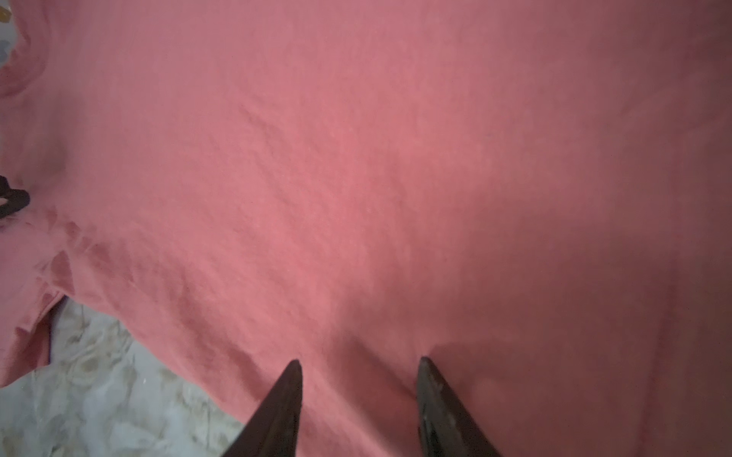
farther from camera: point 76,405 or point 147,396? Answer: point 76,405
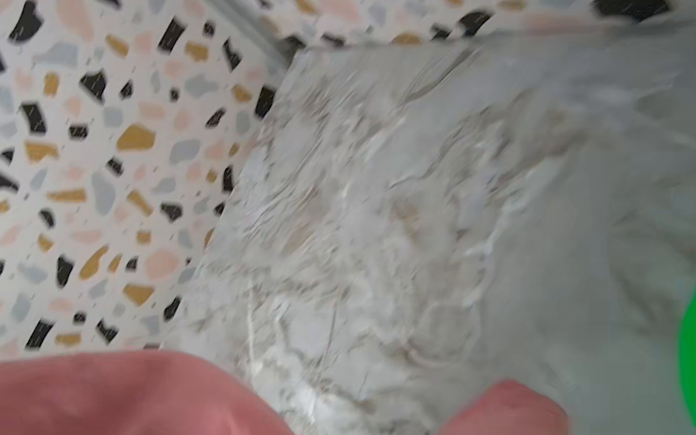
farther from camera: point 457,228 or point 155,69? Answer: point 155,69
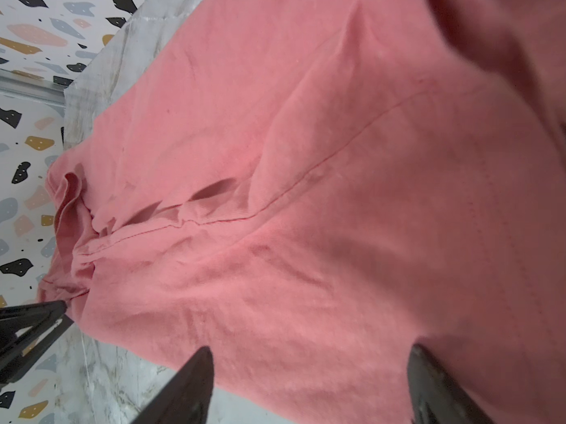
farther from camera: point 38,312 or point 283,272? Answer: point 38,312
